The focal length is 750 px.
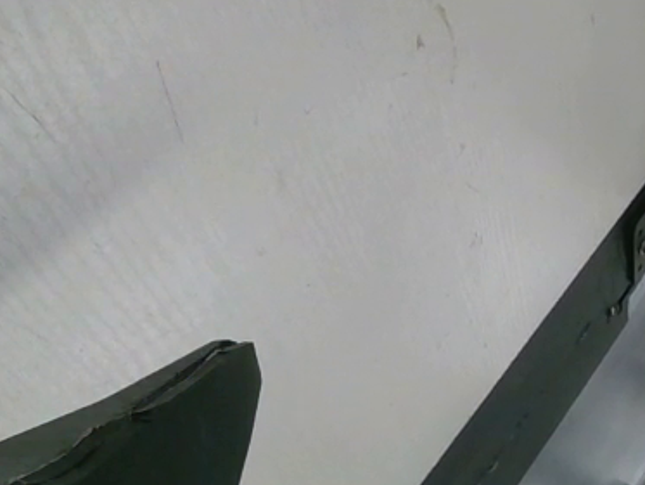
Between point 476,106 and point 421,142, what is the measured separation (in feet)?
0.122

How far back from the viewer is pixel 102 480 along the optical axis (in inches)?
3.69

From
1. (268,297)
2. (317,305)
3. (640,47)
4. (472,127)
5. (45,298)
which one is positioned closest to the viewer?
(45,298)

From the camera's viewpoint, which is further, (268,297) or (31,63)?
(268,297)

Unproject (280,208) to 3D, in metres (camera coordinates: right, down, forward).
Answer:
(-0.013, -0.011, 0.263)

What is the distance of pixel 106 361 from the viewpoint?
0.769 ft

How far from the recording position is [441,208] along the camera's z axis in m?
0.333

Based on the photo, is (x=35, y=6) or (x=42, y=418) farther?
(x=42, y=418)

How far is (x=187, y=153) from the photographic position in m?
0.229

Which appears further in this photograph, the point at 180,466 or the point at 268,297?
the point at 268,297

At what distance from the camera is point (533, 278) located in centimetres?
42.5

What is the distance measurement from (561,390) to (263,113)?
0.376m

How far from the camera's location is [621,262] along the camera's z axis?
53.0 centimetres

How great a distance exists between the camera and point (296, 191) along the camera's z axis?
0.265m

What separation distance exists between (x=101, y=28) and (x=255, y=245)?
0.087m

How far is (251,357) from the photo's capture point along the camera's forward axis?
153 mm

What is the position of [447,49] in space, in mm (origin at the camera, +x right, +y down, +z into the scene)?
(50, -76, 295)

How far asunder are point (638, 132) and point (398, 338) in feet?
0.802

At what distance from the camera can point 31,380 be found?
8.64 inches

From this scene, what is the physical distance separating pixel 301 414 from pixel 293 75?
13.9 cm

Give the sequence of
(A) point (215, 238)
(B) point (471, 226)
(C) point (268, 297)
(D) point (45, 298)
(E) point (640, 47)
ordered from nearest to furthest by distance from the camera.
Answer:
(D) point (45, 298), (A) point (215, 238), (C) point (268, 297), (B) point (471, 226), (E) point (640, 47)

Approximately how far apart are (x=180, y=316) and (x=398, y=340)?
0.411 feet

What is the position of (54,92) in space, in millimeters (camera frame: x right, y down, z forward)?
(-62, -35, 196)
